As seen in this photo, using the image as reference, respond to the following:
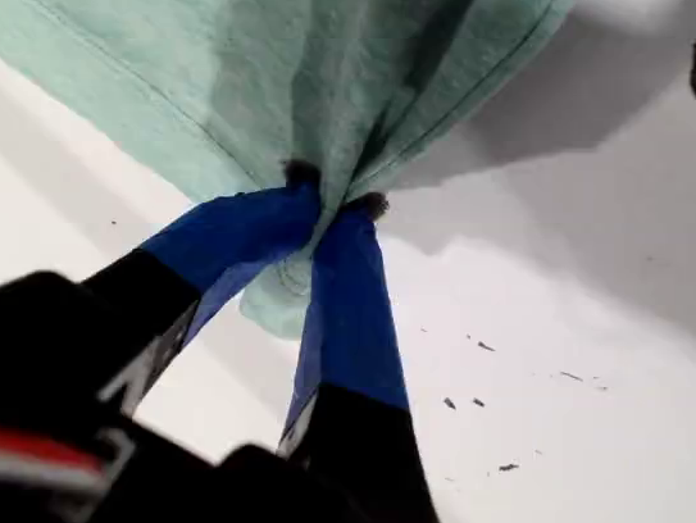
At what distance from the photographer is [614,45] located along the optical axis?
0.403ft

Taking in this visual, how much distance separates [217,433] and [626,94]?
0.809 ft

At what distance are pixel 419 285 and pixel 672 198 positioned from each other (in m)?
0.070

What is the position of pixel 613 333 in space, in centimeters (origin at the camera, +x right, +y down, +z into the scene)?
(6.7, 1.8, 16.3)

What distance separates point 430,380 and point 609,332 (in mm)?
62

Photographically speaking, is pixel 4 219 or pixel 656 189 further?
pixel 4 219

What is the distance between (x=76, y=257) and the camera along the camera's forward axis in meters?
0.275

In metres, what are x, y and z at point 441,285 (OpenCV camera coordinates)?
(0.027, 0.007, 0.180)

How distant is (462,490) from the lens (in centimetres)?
23.3

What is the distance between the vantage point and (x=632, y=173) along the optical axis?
0.136 meters

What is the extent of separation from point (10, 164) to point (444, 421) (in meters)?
0.201

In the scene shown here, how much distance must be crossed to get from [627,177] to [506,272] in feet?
0.132

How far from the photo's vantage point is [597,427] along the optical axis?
184 mm

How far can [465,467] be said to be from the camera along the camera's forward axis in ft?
0.733

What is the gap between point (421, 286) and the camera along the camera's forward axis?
0.602 ft

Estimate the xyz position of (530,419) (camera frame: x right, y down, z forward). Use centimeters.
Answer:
(5.5, 4.8, 19.5)

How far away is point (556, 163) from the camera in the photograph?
0.467 feet

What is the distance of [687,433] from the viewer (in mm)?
170

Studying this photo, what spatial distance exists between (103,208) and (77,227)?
26 mm
